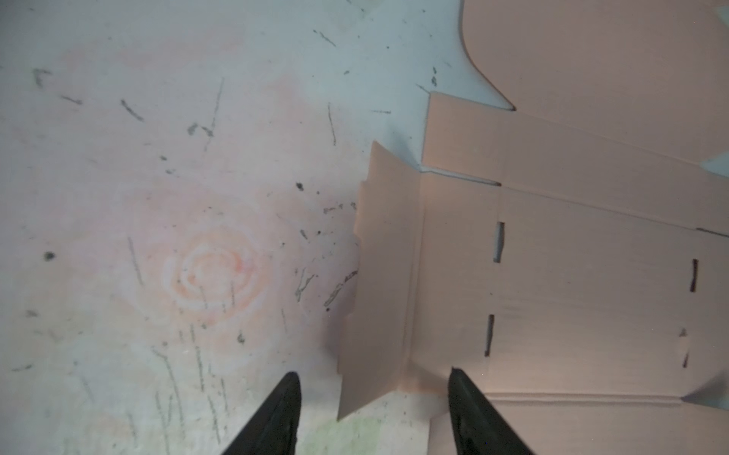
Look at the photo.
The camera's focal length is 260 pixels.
Work out how far point [311, 300] is from the camera's viewpoint. No need to be exact. 117 mm.
Camera distance of point [205, 148]? No need to be exact. 108 mm or so.
Need depth of point [156, 223] from the camera. No need to be exact. I'd estimate 104 mm.
Need depth of point [336, 71] from the camera. No need to be exact. Its depth is about 121 mm.
how far away is point [94, 336] from the camera in this shot
No need to be exact. I'd estimate 99 mm.
If I'm looking through this camera, how far away is point [123, 91]? No need to be exact. Maybe 102 mm.
Point [173, 381] — depth? No need to be exact. Its depth is about 104 mm.
